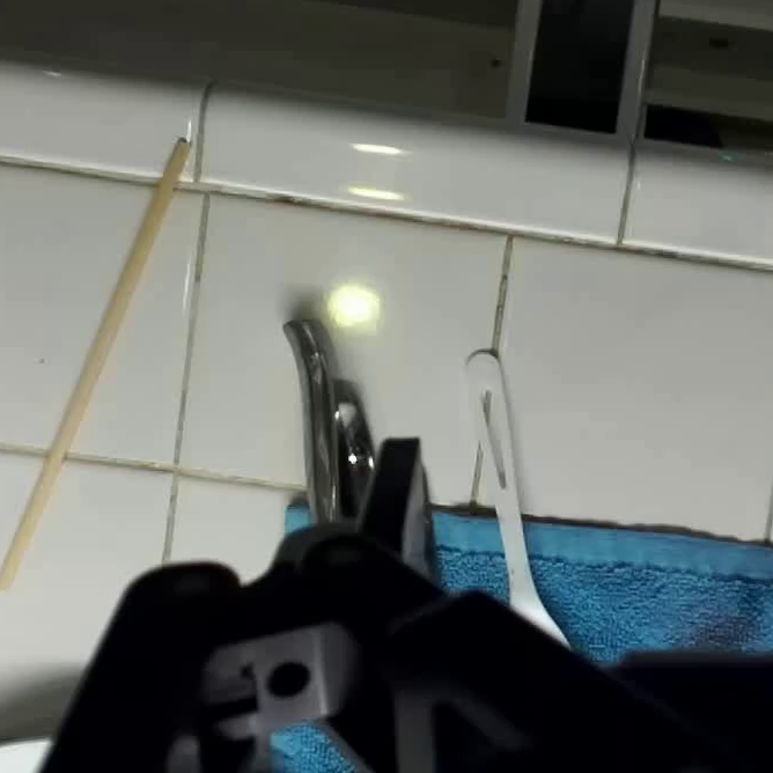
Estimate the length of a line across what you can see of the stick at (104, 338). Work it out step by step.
Physical size ~ 17.9 cm
Opposite edges: (2, 589), (185, 140)
Apparent size = sqrt((185 - 2)**2 + (589 - 140)**2) = 485 px
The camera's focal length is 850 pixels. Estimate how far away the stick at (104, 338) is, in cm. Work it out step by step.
Depth = focal length * physical size / apparent size = 850 * 17.9 / 485 = 31.4 cm
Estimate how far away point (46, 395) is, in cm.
31.1
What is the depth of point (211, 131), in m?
0.30
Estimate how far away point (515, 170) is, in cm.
30.5
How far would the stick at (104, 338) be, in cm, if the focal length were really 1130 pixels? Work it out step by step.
Depth = focal length * physical size / apparent size = 1130 * 17.9 / 485 = 41.7 cm
